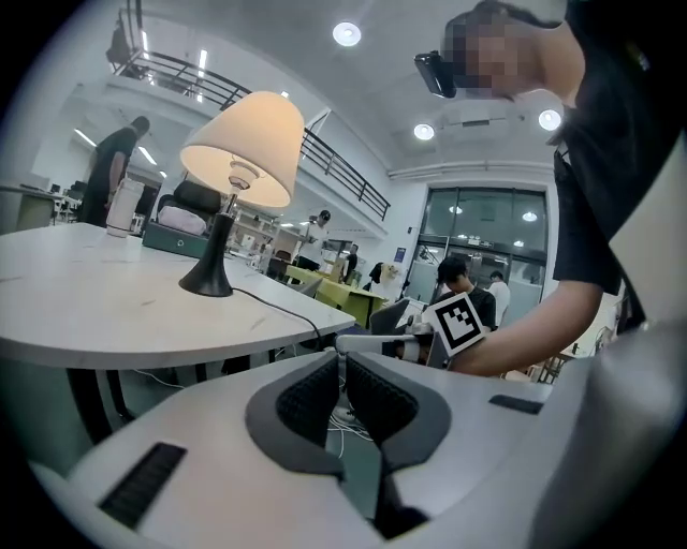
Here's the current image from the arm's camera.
Next: depth of point (x=389, y=139) minus depth of the lamp at (x=242, y=145). Reply in plain English.
=> The additional distance from the camera to point (x=389, y=139), beyond the lamp at (x=242, y=145), is 397.4 centimeters.
Next: depth of point (x=200, y=257) minus depth of point (x=410, y=321). Reply in plain English.
=> The additional distance from the camera to point (x=200, y=257), beyond point (x=410, y=321), is 20.2 centimeters.
Next: depth of point (x=199, y=258) minus depth of point (x=213, y=270). Reply in plain English.
=> The additional distance from the camera to point (x=199, y=258), beyond point (x=213, y=270), is 21.0 centimeters.
